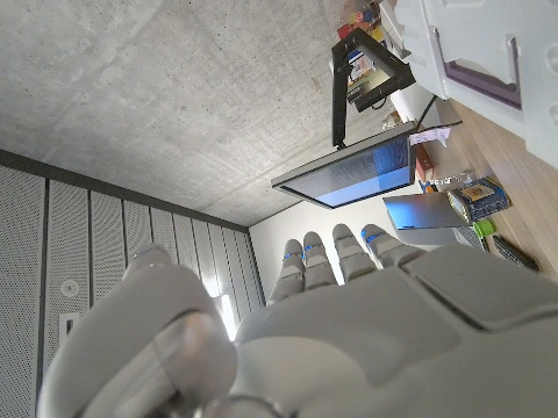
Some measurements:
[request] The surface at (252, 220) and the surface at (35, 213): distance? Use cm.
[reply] about 175.3 cm
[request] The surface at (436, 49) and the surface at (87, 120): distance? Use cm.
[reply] about 133.6 cm
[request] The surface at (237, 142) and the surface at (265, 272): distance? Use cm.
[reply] about 139.6 cm
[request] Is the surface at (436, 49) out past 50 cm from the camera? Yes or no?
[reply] no
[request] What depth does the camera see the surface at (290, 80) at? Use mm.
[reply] about 1279 mm
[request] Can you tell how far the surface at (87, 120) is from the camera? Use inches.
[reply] about 43.7 in
